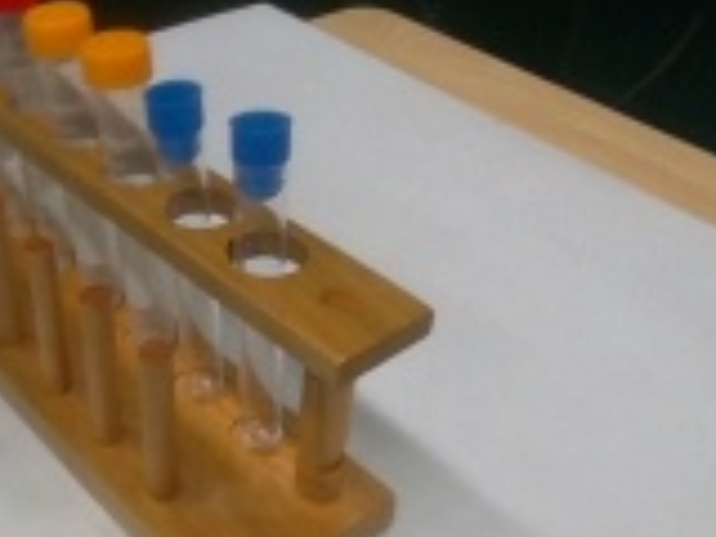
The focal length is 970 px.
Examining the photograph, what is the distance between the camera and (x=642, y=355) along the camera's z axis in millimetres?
391

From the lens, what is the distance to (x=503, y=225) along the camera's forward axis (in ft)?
1.499

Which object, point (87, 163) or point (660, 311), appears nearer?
point (87, 163)

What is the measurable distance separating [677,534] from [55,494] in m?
0.195

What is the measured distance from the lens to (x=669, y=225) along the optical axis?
46.9 cm

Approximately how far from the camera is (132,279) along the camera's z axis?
1.037 feet

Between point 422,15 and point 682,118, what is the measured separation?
1.422ft

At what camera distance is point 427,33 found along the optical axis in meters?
0.683

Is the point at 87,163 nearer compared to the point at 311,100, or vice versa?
the point at 87,163

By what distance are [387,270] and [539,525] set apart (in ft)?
0.453

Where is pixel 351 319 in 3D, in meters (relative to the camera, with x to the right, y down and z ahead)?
(-0.003, 0.013, 0.249)

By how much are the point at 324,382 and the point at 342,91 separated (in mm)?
331

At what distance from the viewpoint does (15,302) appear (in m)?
0.323

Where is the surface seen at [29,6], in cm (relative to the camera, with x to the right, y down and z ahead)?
(-10.7, -8.6, 30.9)

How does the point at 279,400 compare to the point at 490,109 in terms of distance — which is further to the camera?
the point at 490,109

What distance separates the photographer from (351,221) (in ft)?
1.469

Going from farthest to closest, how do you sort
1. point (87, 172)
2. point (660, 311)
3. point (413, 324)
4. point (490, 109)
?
point (490, 109)
point (660, 311)
point (87, 172)
point (413, 324)

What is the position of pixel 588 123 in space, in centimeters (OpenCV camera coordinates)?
(12.6, -8.1, 59.3)

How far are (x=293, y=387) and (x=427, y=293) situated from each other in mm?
116

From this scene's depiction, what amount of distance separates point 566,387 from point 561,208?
126mm

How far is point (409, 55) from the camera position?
652 mm

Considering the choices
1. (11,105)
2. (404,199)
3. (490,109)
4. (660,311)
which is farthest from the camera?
(490,109)

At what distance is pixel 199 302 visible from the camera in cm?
30.3
